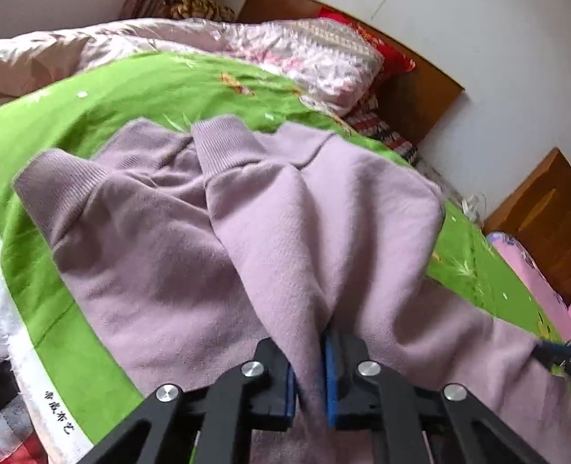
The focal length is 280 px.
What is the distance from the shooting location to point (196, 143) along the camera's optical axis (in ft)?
0.59

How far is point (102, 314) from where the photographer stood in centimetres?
10.8

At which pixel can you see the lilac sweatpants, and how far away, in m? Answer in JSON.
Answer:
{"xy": [205, 239], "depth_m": 0.133}

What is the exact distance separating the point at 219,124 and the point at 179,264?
118 mm

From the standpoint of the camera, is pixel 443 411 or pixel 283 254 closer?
pixel 443 411

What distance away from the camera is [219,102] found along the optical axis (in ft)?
0.84

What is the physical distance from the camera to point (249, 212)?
146 mm

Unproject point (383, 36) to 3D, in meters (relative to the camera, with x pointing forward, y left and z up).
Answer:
(1.322, -0.555, 1.210)

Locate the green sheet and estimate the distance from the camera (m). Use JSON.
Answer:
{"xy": [102, 99], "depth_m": 0.194}

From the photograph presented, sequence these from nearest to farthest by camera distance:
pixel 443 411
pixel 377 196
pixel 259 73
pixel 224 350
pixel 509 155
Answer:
pixel 443 411
pixel 224 350
pixel 377 196
pixel 259 73
pixel 509 155

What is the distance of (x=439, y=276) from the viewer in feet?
0.85

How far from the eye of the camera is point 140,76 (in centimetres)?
24.3

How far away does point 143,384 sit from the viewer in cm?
9.4

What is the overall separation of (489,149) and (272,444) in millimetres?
1808

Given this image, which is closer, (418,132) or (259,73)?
(259,73)

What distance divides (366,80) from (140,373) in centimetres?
129.2

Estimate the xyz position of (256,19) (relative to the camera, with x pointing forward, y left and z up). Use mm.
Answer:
(1584, 246, 1540)

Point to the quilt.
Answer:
(43, 54)

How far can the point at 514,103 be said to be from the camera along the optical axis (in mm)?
1085

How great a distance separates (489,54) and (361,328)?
71.87 inches
